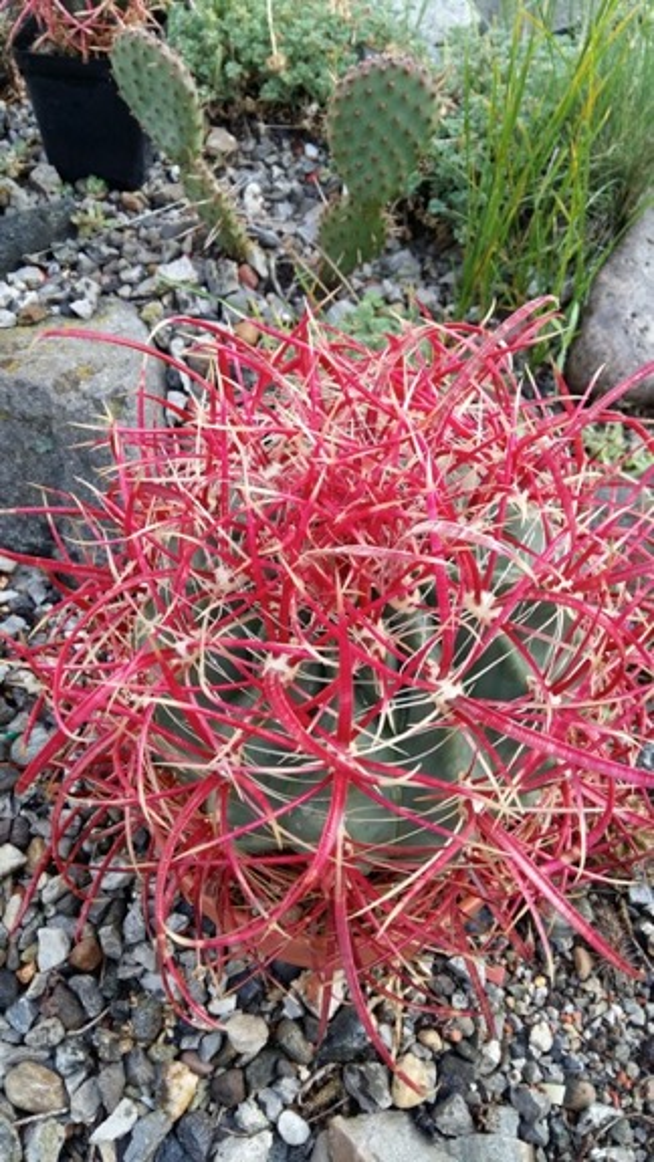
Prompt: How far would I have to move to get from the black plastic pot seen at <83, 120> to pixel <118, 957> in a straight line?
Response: 0.61m

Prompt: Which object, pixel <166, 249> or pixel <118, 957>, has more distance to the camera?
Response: Pixel <166, 249>

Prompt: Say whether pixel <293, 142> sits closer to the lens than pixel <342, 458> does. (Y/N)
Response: N

